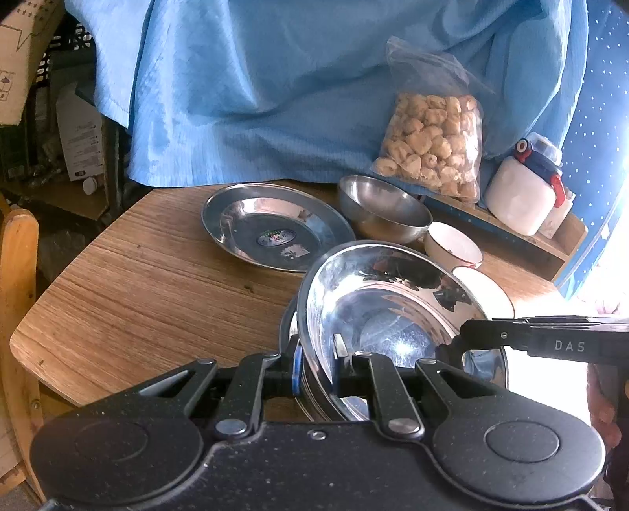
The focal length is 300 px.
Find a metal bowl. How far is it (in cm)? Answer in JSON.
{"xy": [400, 212], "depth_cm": 37.8}
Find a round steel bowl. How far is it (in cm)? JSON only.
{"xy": [389, 302], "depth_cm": 20.1}
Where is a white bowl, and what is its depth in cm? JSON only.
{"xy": [440, 250], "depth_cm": 33.3}
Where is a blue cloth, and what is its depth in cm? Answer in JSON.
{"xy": [230, 91], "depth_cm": 31.6}
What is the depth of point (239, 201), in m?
0.314
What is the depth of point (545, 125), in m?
0.342
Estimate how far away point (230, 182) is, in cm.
37.5
